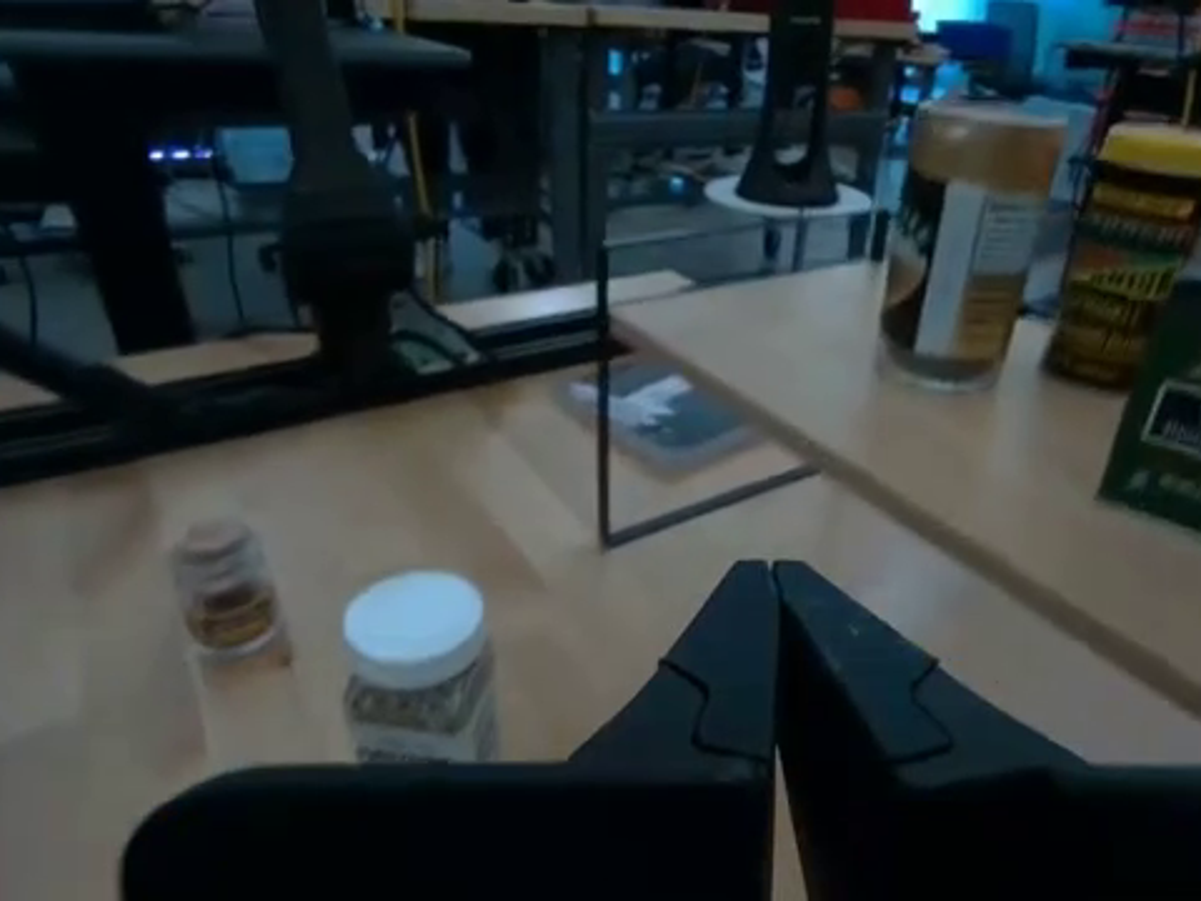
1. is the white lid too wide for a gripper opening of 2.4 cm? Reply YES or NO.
YES.
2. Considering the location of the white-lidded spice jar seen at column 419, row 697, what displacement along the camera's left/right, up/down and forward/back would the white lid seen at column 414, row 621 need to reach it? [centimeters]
0.3 cm to the right; 2.4 cm down; 0.4 cm back.
